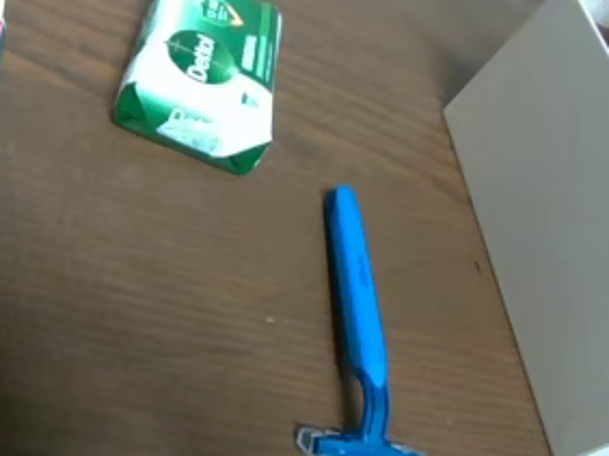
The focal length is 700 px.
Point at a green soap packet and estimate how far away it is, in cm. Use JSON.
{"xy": [197, 91], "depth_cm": 25.5}
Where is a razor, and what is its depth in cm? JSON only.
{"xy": [359, 448], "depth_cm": 21.7}
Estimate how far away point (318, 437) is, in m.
0.218
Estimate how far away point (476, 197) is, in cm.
33.9
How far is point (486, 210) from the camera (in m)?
0.329
